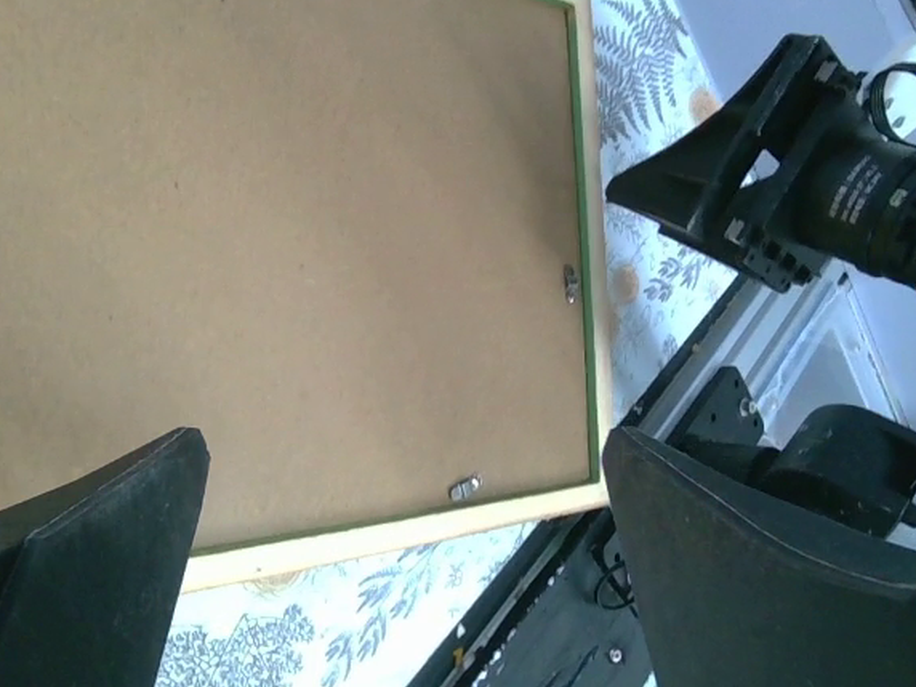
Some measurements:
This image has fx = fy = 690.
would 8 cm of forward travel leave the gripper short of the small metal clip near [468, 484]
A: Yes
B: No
A
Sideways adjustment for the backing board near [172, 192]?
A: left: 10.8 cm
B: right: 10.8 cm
A
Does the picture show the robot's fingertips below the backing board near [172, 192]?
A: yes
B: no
A
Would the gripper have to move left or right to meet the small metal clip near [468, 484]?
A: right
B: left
A
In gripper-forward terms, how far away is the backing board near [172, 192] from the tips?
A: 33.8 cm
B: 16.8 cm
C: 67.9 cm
B
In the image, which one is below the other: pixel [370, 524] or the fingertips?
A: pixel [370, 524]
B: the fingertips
A
